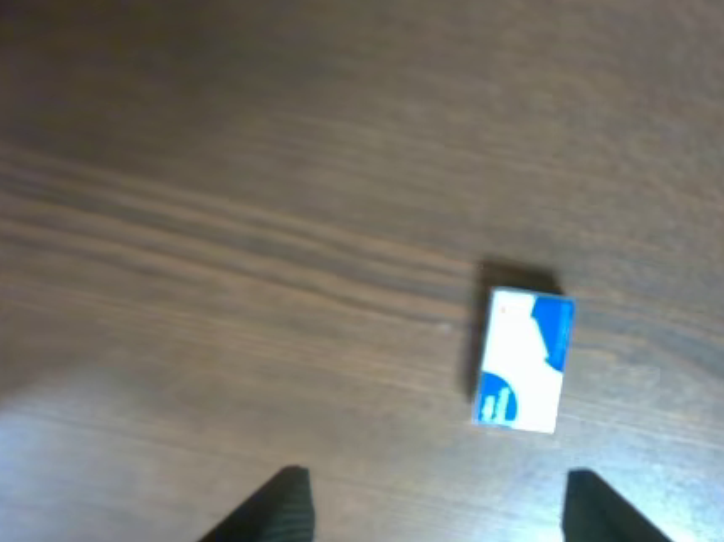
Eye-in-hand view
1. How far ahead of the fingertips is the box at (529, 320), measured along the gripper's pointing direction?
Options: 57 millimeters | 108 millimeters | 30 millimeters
108 millimeters
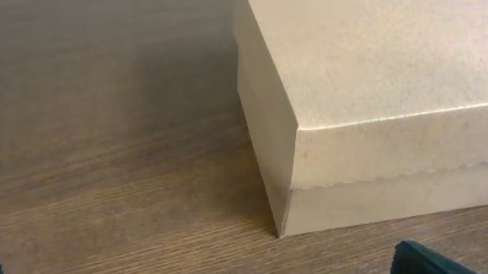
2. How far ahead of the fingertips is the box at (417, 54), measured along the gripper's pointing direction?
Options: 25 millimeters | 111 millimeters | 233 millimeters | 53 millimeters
111 millimeters
